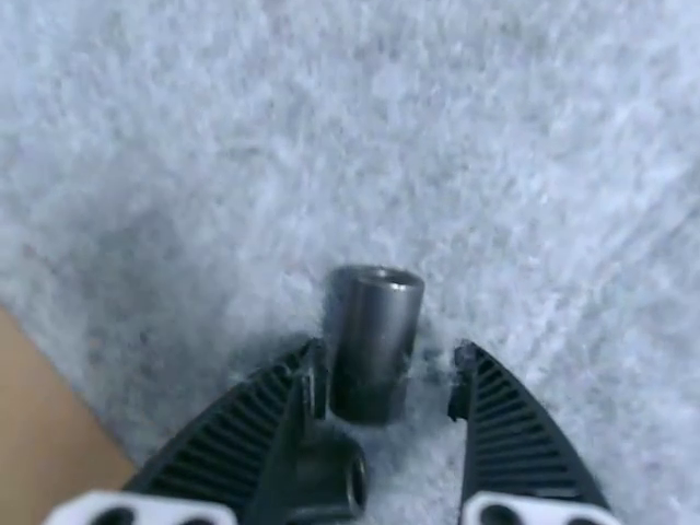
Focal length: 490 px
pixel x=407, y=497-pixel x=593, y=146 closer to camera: Pixel x=593, y=146
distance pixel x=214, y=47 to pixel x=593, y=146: 9.2 cm
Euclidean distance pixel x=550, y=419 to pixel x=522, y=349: 2.6 cm
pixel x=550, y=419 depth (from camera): 9.4 cm
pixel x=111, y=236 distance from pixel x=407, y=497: 10.6 cm
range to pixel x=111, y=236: 13.6 cm
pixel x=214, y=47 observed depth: 12.2 cm
